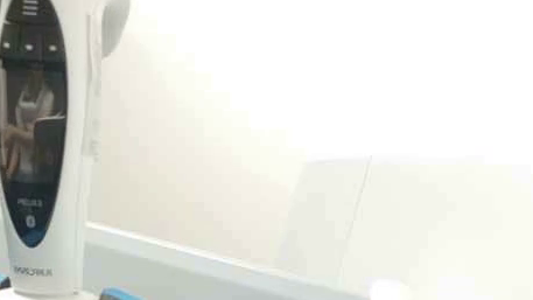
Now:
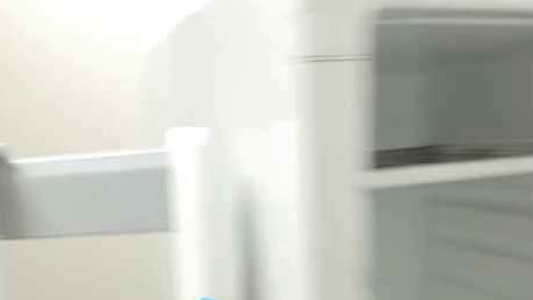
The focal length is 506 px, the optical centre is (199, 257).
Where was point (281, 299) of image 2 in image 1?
out of view
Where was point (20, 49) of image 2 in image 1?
[151, 97]
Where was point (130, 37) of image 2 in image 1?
[257, 118]
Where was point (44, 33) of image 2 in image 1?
[179, 90]
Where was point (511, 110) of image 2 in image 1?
out of view
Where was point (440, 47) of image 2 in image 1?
out of view
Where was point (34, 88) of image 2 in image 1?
[151, 134]
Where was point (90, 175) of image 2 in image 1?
[268, 292]
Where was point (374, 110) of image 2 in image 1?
hidden
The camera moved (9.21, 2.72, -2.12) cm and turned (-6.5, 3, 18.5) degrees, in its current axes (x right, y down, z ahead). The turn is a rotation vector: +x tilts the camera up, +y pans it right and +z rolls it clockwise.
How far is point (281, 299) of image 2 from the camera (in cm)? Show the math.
Same point in image 1: out of view, so can't triangulate
Depth by eye ≈ 30.9 cm
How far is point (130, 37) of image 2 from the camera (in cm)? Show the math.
Same point in image 1: (257, 118)
Lens distortion: small
Corrected for the turn = (257, 118) rotated by (6.5, -3, -18.5) degrees = (174, 48)
Shift in x = 174 − 130 = 44 px
Pixels from centre = 174 − 199 = -25 px
Depth = (focal length × move right − pixels from centre × move ahead) ÷ shift = (506 × 9.21 − (-25) × (-2.12)) ÷ 44 = (4660.26 − 53) ÷ 44 = 4607.26 ÷ 44 = 104.7 cm
